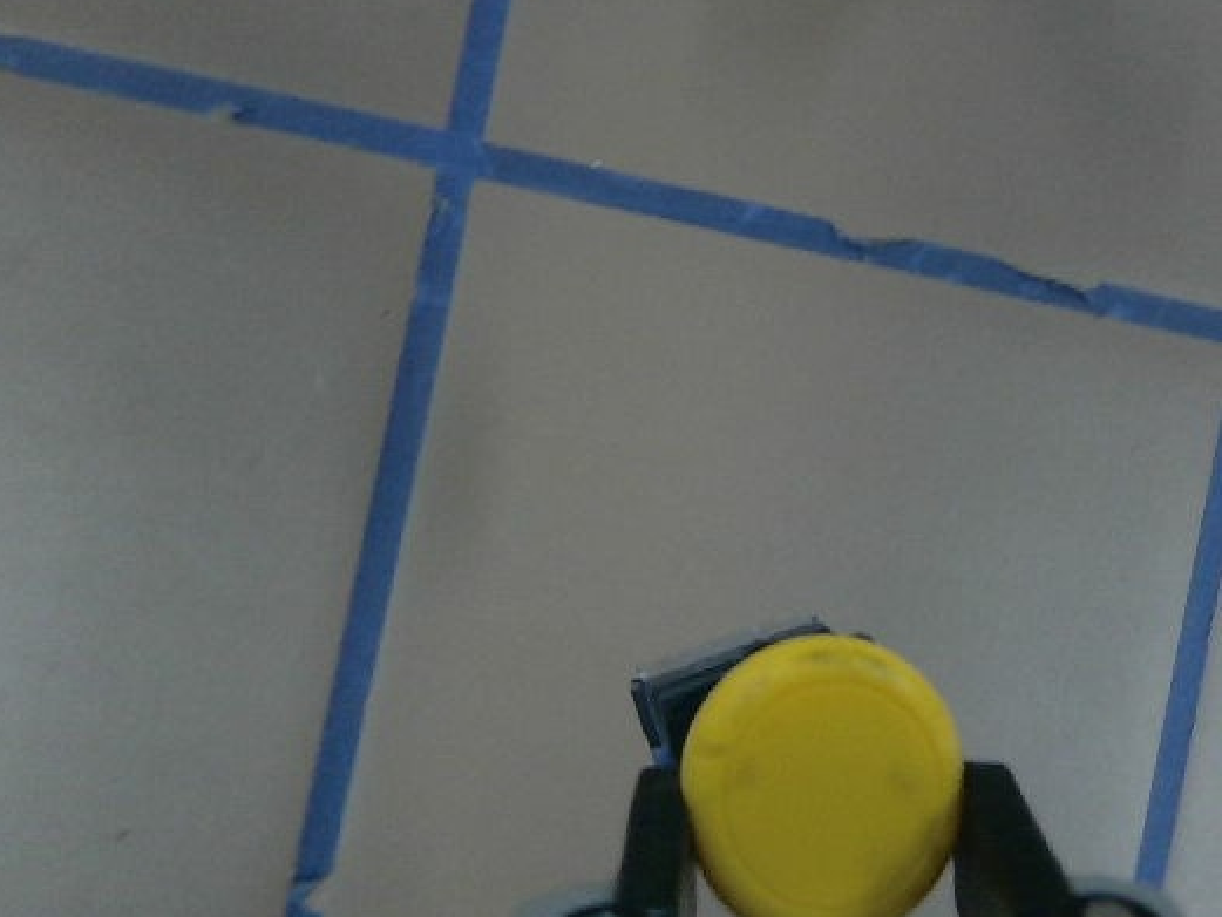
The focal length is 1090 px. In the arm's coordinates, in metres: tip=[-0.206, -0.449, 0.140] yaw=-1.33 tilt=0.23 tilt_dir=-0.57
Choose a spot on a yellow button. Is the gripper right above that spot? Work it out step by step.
Yellow button: at (822, 786)
Where the gripper would land: (821, 831)
Error right in the image ≈ -0.004 m
Error up in the image ≈ 0.010 m
Image right, in the arm's axes = (cos(yaw), sin(yaw)) = (cos(-1.33), sin(-1.33)) = (0.238, -0.971)
Image up, in the arm's axes = (-sin(yaw), cos(yaw)) = (0.971, 0.238)
Move = error right × image right + error up × image up = -0.004 × (0.238, -0.971) + 0.010 × (0.971, 0.238) = (0.009, 0.006) m
Goal = tip + move = (-0.206, -0.449) + (0.009, 0.006) = (-0.197, -0.443) m
Length of the move = √(0.009² + 0.006²) = 0.011 m
Lined up (within 0.02 m)? 0.011 < 0.02, so yes
